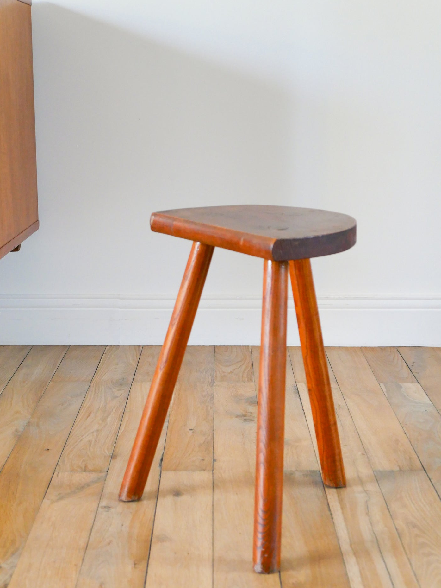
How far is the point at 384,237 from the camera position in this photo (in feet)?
5.32

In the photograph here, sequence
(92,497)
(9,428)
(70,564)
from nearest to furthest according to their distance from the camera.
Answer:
(70,564) → (92,497) → (9,428)

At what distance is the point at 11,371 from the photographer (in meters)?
1.47

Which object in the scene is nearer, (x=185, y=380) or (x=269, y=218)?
(x=269, y=218)

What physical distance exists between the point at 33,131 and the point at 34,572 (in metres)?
1.04

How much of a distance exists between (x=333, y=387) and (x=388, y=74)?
2.57ft

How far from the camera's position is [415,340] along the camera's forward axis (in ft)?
5.47

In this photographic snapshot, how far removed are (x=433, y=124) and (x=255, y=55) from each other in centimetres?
48

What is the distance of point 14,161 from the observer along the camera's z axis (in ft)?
4.44

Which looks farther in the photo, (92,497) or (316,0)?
(316,0)

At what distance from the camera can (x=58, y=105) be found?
1.53 meters

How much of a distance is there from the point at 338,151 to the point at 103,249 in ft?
2.17

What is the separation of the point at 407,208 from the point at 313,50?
47 cm

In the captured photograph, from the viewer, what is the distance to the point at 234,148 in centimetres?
156

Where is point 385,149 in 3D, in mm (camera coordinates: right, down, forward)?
(423, -369, 1568)

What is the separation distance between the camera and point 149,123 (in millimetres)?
1540

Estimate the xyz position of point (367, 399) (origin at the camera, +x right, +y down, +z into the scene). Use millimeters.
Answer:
(327, 233, 1360)

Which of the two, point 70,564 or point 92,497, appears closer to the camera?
point 70,564

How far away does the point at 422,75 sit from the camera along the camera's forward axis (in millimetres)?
1524

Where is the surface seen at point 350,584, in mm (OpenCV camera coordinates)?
(174, 387, 817)

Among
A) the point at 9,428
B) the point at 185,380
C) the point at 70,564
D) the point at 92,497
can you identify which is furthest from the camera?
the point at 185,380

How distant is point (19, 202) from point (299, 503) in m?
0.90

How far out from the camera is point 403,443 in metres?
1.18
